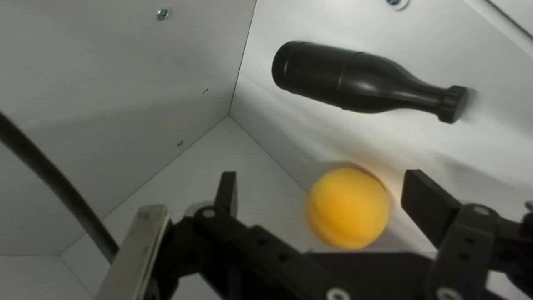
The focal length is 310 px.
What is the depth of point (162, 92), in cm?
21.7
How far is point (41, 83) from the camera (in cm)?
13.2
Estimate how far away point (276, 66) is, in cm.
21.4
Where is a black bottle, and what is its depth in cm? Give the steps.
Pixel: (362, 77)
Edge pixels: (272, 63), (467, 105)
Size in pixels = sqrt((467 - 272)**2 + (105 - 63)**2) = 199 px
True size ~ 12.0 cm
Depth = focal length * true size / size in pixels = 310 * 12.0 / 199 = 18.7 cm
